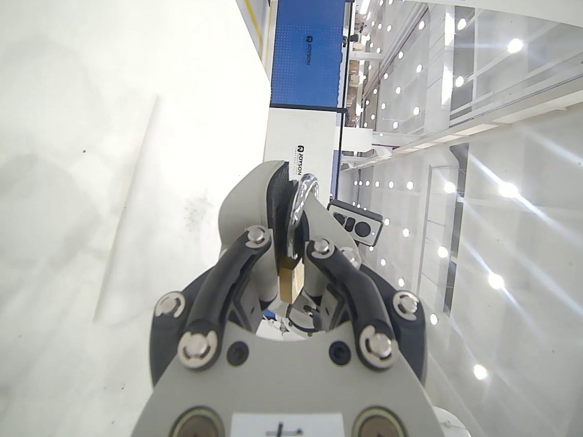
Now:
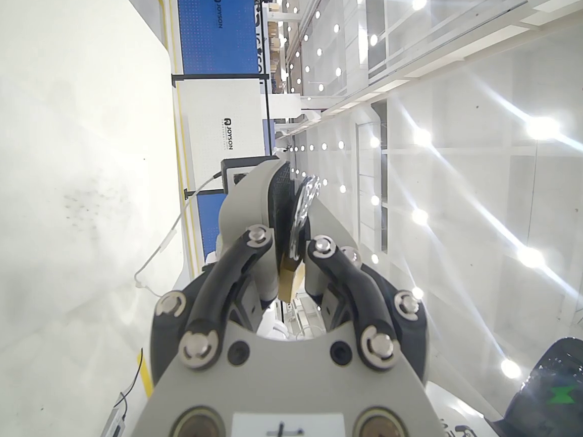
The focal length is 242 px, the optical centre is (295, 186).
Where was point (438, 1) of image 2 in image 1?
[537, 46]
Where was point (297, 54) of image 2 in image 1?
[375, 91]
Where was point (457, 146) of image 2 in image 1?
[551, 206]
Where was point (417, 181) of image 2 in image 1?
[497, 239]
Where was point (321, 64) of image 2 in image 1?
[399, 102]
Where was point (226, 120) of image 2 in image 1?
[300, 147]
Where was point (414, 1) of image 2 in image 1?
[509, 45]
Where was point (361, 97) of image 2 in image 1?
[439, 138]
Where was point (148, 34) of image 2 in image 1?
[260, 70]
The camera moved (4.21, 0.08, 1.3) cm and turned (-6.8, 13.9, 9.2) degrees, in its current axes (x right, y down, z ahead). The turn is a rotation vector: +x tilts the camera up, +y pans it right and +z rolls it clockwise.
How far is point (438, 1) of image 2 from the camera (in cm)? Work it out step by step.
Match in image 1: (537, 46)
Lens distortion: too large to triangulate
Depth ≈ 355.9 cm
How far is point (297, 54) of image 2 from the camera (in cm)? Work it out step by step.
Match in image 1: (375, 91)
Lens distortion: small
With the camera's turn undone = (375, 91) rotated by (6.8, -13.9, -9.2) degrees = (298, 54)
Disparity in x = 298 - 297 = 1 px, too small to triangulate
Depth ≈ 660.1 cm
